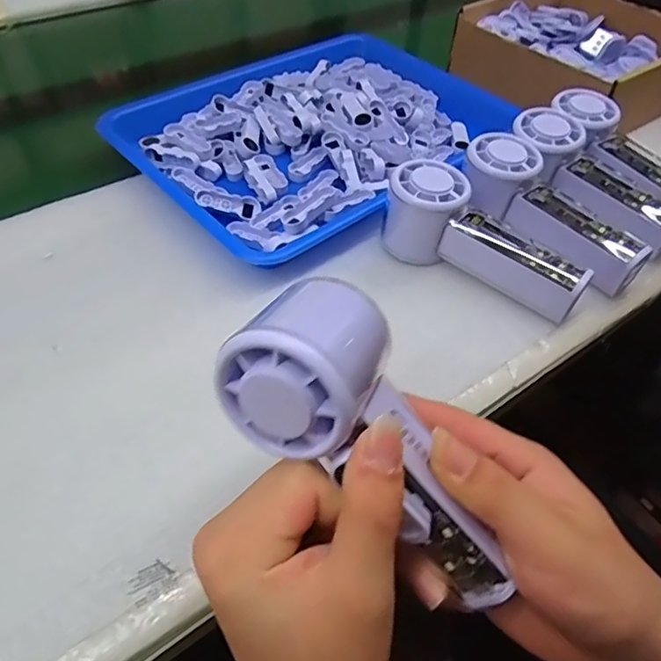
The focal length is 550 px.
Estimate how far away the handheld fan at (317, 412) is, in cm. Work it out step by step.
Opposite edges: (301, 279), (468, 610)
Physical span ≈ 15.3 cm
Span in pixels = √((468 − 301)² + (610 − 279)²) = 371 px
Distance = focal length × physical span / span in pixels = 550 × 15.3 / 371 = 22.7 cm
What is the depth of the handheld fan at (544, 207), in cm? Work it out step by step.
Opposite edges: (466, 150), (643, 266)
Physical span ≈ 15.9 cm
Span in pixels = √((643 − 466)² + (266 − 150)²) = 212 px
Distance = focal length × physical span / span in pixels = 550 × 15.9 / 212 = 41.2 cm
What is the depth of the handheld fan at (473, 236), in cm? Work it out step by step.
Opposite edges: (387, 196), (591, 277)
Physical span ≈ 15.5 cm
Span in pixels = √((591 − 387)² + (277 − 196)²) = 219 px
Distance = focal length × physical span / span in pixels = 550 × 15.5 / 219 = 38.9 cm
